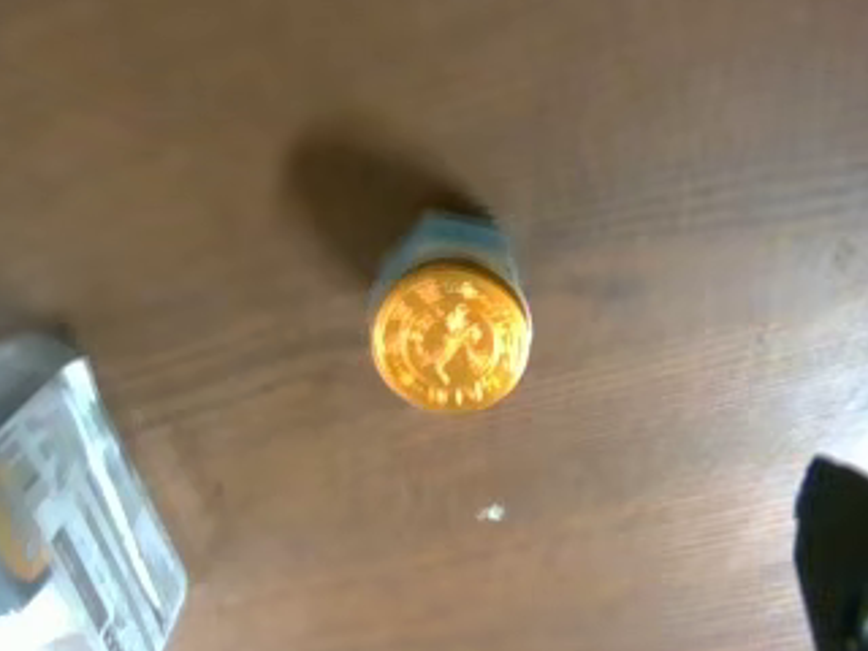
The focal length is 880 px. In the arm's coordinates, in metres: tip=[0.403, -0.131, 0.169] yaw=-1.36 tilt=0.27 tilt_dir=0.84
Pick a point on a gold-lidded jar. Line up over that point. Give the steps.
Gold-lidded jar: pixel (451, 316)
Where the gripper would land: (406, 195)
Gap right in the image ≈ 0.015 m
Gap up in the image ≈ -0.020 m
Image right, in the arm's axes = (cos(yaw), sin(yaw)) = (cos(-1.36), sin(-1.36)) = (0.209, -0.978)
Image up, in the arm's axes = (-sin(yaw), cos(yaw)) = (0.978, 0.209)
Move = gap right × image right + gap up × image up = 0.015 × (0.209, -0.978) + (-0.020) × (0.978, 0.209) = (-0.016, -0.019) m
New position = tip + move = (0.403, -0.131) + (-0.016, -0.019) = (0.387, -0.150) m
Length of the move = √((-0.016)² + (-0.019)²) = 0.025 m
Lined up already (within 0.02 m)? 0.025 ≥ 0.02, so no
